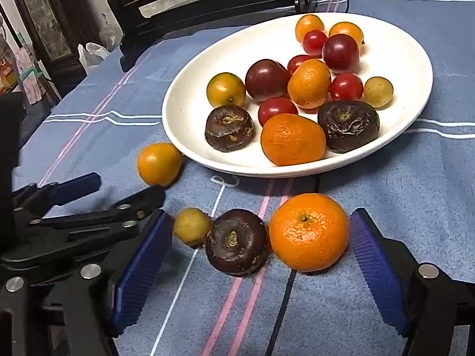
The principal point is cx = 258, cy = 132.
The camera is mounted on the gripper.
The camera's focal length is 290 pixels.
[request] Identify the mandarin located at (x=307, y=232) and give its position relative to the camera as x, y, z in cm, using the axes x right, y down, z forward.
[reply] (2.3, 4.8, 14.0)
